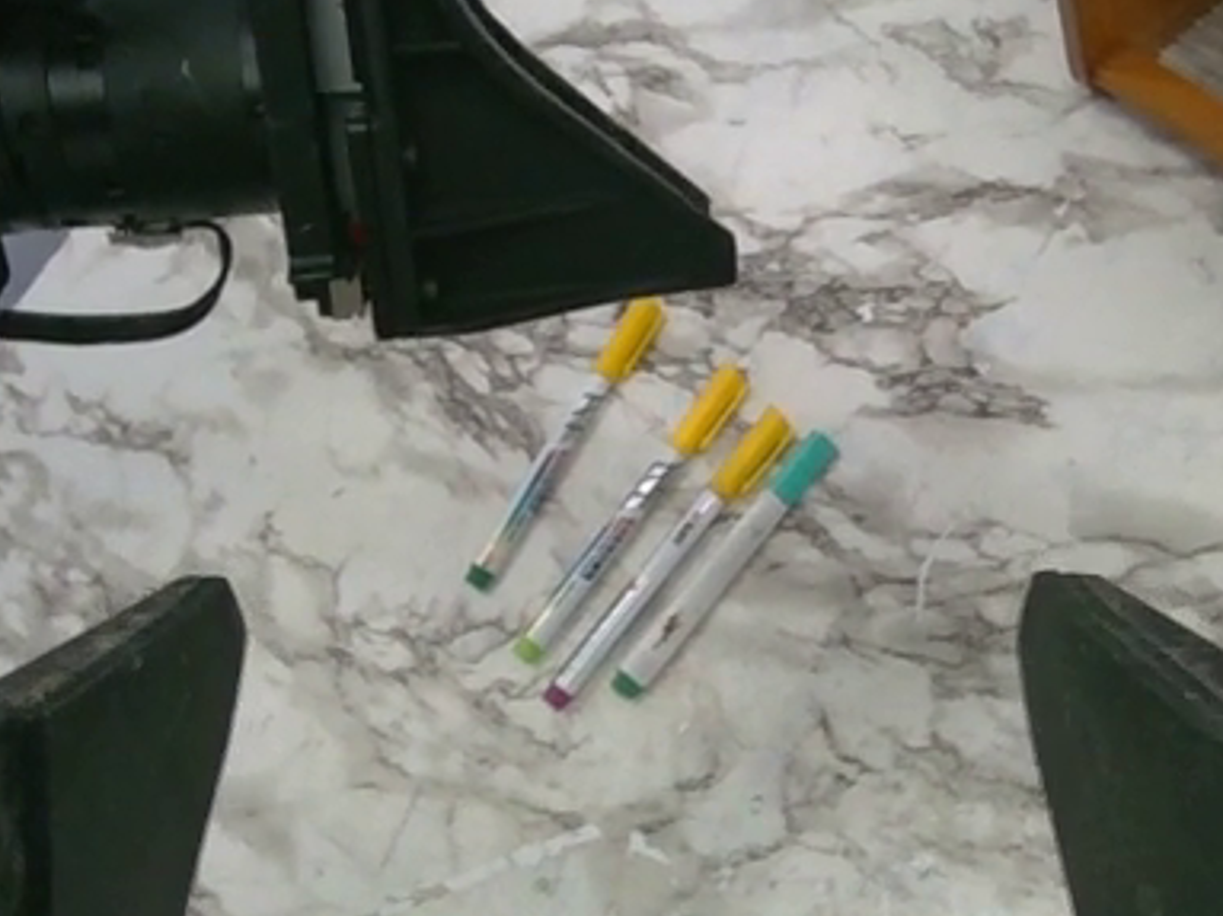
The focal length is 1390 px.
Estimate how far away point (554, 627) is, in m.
0.532
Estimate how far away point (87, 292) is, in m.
0.734
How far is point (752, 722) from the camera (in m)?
0.490
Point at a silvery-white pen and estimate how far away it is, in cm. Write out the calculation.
Position in the image: (729, 387)
Opposite edges: (523, 660), (740, 372)
Size in pixels = sqrt((740 - 523)**2 + (660 - 372)**2) = 361 px
Real size ~ 14.1 cm
Distance from the camera = focal length * real size / size in pixels = 1390 * 14.1 / 361 = 54.3 cm
